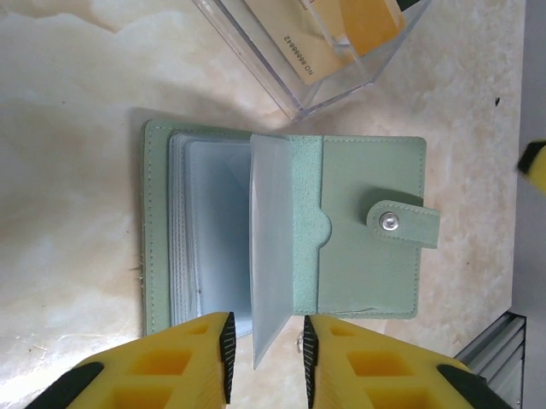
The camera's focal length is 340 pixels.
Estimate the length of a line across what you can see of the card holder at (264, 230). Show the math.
Actual size: about 14.2 cm
Edge pixels: (144, 238), (419, 257)
Size in the image = sqrt((419 - 144)^2 + (257 - 238)^2) = 276 px
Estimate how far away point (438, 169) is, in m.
0.323
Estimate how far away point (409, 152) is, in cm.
18.0
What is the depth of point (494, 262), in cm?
45.1
